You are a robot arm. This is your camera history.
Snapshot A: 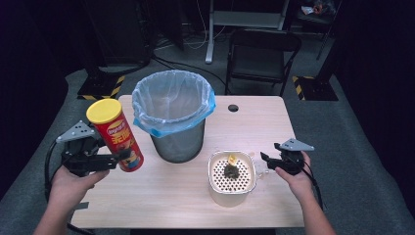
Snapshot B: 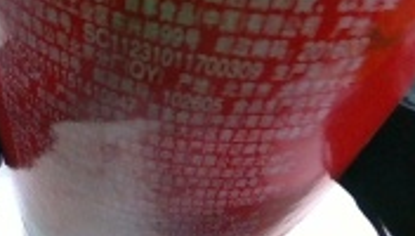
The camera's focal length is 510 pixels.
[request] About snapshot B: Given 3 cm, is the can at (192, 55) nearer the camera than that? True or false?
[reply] False.
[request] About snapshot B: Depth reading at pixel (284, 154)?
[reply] 6.5 cm.
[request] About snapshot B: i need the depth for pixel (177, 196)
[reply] 6.9 cm.
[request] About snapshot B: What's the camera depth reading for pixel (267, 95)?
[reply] 5.5 cm.
